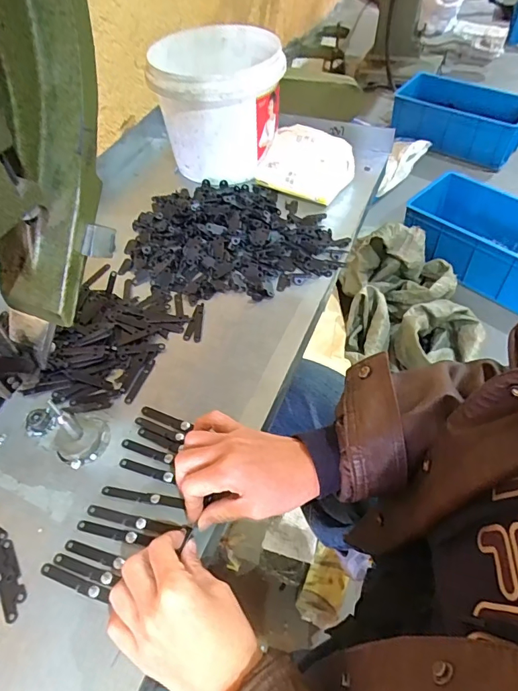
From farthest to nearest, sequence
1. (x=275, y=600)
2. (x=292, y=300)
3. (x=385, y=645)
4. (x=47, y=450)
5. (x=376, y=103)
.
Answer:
(x=376, y=103), (x=275, y=600), (x=292, y=300), (x=47, y=450), (x=385, y=645)

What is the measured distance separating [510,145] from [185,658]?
98.93 inches

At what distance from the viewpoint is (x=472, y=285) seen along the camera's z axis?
5.125ft

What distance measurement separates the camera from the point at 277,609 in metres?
1.030

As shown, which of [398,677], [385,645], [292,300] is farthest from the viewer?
[292,300]

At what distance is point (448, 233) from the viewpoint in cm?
160.2

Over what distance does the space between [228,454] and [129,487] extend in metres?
0.115

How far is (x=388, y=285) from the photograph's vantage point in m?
1.504

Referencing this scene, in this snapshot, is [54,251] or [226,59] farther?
[226,59]

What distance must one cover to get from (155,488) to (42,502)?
0.097 metres

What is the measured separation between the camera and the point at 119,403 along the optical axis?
1.465 feet

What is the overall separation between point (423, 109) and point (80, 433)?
2342mm

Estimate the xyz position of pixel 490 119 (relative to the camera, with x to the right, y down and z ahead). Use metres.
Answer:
(1.054, -1.032, 2.047)

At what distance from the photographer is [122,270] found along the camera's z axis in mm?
573

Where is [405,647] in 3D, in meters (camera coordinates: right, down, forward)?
(0.076, 0.156, 0.232)

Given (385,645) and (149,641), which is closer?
(385,645)

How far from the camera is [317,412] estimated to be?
24.55 inches

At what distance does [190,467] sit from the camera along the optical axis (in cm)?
34.7

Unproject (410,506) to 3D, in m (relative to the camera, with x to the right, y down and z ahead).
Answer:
(0.115, 0.122, 0.342)

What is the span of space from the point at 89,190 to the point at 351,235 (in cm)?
38.6

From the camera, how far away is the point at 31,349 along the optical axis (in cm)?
32.6

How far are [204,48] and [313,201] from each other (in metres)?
0.291

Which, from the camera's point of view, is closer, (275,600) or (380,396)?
(380,396)
